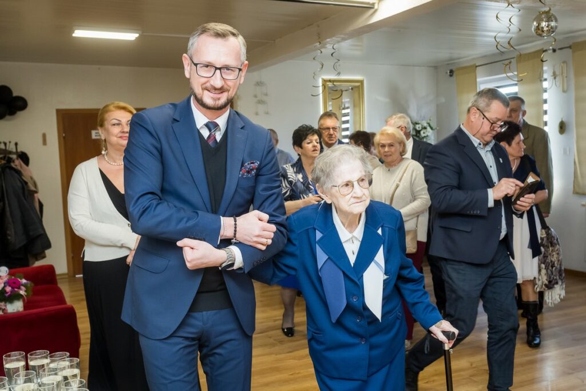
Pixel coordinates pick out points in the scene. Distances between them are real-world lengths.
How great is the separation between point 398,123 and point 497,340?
8.76 ft

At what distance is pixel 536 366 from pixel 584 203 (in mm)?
4133

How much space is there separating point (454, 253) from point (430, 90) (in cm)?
761

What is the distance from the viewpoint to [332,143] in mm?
5262

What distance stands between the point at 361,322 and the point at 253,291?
18.1 inches

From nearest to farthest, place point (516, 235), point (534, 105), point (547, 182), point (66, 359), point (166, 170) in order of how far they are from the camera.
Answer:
point (166, 170)
point (66, 359)
point (516, 235)
point (547, 182)
point (534, 105)

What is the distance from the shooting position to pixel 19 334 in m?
3.85

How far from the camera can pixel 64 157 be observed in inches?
345

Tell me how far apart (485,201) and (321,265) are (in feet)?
4.74

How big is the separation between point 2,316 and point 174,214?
2603 mm

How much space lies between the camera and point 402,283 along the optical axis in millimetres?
2375

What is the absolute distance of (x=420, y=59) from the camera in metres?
9.80

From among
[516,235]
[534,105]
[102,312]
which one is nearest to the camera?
[102,312]

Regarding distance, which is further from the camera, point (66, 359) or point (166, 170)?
point (66, 359)

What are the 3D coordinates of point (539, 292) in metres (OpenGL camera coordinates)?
(2.42, -0.95, -5.92)

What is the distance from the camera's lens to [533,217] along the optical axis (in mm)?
4480

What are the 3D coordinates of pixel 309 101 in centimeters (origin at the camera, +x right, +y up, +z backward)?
(26, 149, -961)

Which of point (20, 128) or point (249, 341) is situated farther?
point (20, 128)

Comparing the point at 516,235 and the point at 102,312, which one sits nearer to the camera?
the point at 102,312

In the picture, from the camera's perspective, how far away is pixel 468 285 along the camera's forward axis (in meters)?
3.37

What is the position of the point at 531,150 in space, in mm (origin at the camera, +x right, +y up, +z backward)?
(2679, 501, -6766)

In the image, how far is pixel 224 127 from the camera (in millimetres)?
1994

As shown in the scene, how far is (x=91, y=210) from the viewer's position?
10.4ft
